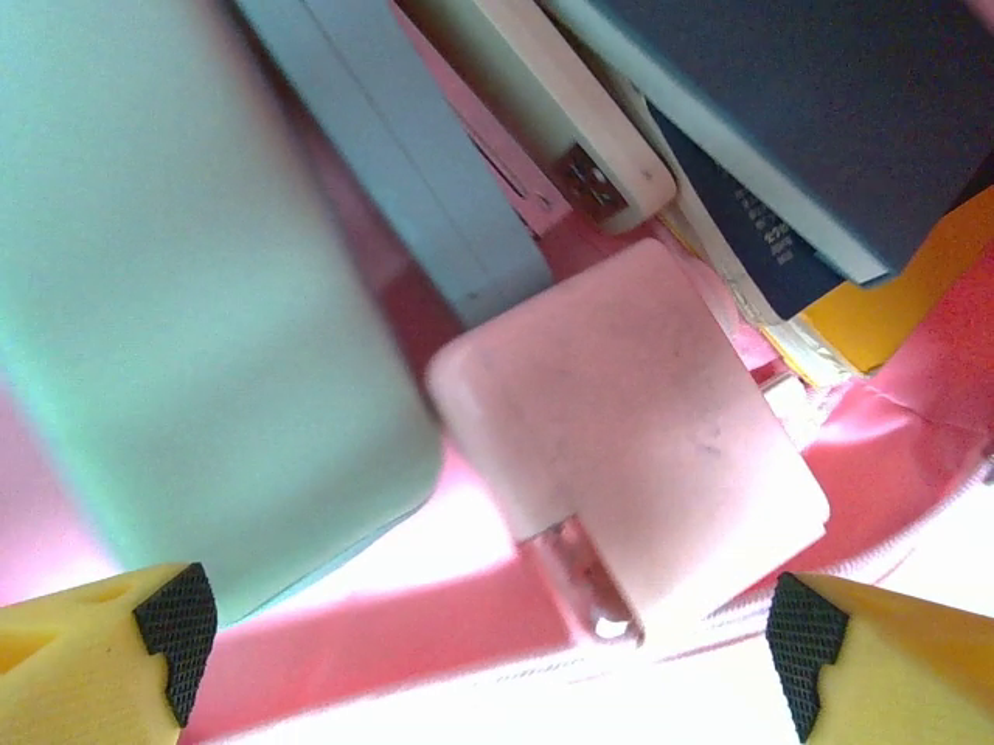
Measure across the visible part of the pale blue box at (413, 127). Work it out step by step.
Physical size ≈ 2.8 cm
Opposite edges: (353, 169), (447, 104)
Size in pixels = √((447 − 353)² + (169 − 104)²) = 114 px
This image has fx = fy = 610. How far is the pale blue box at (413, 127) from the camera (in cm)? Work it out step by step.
Depth = focal length × physical size ÷ size in pixels = 610 × 2.8 ÷ 114 = 15.0 cm
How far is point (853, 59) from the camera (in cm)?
14.7
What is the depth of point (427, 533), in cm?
18.6
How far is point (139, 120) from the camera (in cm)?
12.2
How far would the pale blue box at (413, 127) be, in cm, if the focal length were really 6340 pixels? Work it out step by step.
Depth = focal length × physical size ÷ size in pixels = 6340 × 2.8 ÷ 114 = 155.7 cm
